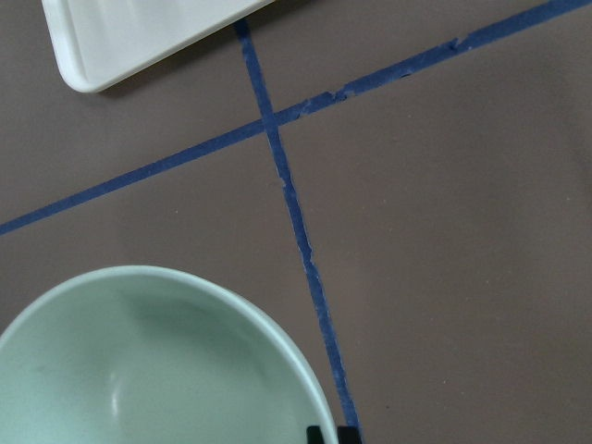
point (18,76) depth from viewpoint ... 40.2 centimetres
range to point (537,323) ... 25.6 centimetres
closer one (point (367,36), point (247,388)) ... point (247,388)
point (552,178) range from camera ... 24.8 centimetres
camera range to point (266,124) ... 31.1 centimetres
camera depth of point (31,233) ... 41.1 centimetres
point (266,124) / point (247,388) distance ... 19.0 centimetres
